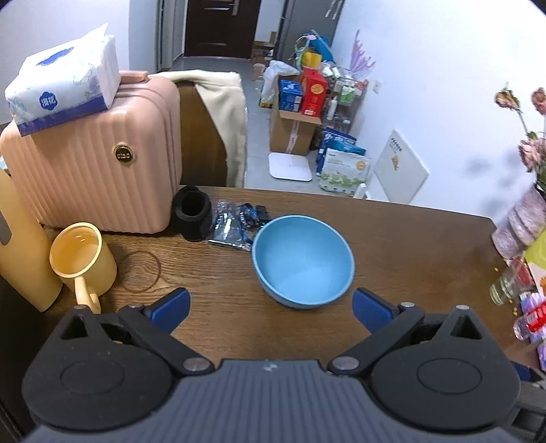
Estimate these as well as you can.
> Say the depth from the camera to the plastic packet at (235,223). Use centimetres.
43.9 cm
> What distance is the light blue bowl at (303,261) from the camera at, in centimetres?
41.5 cm
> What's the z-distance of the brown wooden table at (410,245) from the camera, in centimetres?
50.2 cm
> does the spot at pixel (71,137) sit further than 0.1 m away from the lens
yes
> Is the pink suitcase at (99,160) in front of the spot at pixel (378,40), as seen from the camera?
yes
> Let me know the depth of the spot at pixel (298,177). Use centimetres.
173.4 cm
